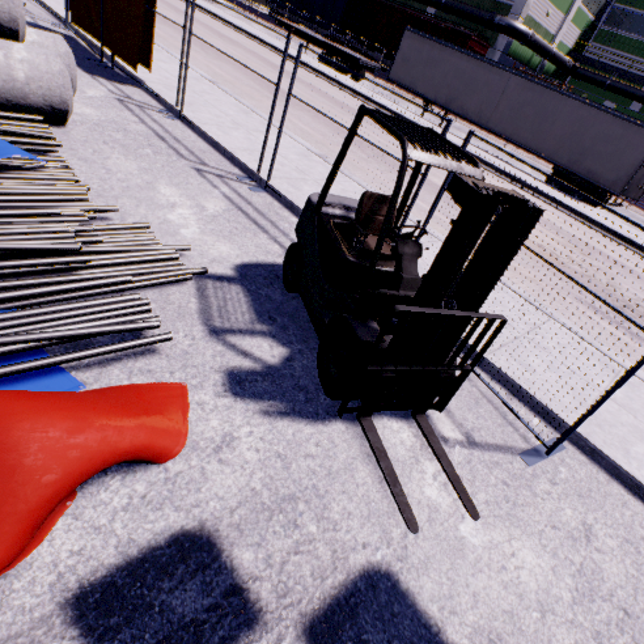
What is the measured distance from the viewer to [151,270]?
14.5 feet

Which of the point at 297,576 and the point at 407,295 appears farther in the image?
the point at 407,295

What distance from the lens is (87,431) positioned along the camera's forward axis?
2477 millimetres

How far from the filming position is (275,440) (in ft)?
11.1

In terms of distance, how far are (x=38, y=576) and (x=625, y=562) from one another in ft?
14.4

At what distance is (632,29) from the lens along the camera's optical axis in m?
40.9

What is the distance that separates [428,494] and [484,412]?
1494 millimetres

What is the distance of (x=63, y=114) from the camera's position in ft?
22.1

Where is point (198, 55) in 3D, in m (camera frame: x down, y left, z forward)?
(-10.19, 4.72, 16.69)

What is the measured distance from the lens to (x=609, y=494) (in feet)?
13.5

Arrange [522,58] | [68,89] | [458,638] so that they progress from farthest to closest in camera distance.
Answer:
[522,58], [68,89], [458,638]

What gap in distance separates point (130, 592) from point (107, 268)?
119 inches

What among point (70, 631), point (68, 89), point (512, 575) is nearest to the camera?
point (70, 631)

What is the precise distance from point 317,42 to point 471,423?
108ft

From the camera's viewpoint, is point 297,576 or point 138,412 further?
point 138,412

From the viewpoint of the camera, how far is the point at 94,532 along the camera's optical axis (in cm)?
248

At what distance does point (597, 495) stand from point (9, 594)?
15.6ft

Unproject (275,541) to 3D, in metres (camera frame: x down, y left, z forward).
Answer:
(1.46, 0.30, 2.74)

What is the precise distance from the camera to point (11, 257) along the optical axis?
398 cm

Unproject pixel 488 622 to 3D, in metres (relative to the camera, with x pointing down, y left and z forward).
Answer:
(2.04, -1.14, 2.73)

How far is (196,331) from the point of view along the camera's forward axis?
162 inches

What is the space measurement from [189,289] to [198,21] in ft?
90.7
